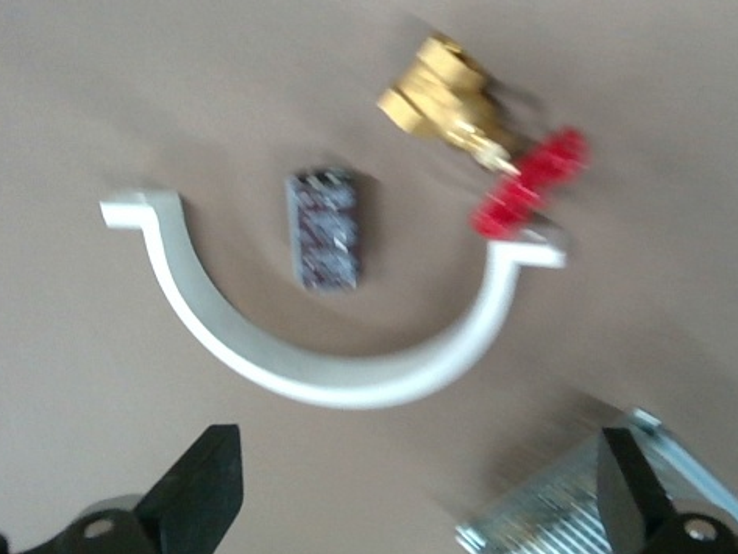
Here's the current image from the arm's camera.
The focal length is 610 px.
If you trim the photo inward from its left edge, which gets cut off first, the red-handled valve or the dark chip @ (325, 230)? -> The dark chip
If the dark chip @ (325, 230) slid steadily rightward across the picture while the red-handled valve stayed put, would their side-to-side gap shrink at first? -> Yes
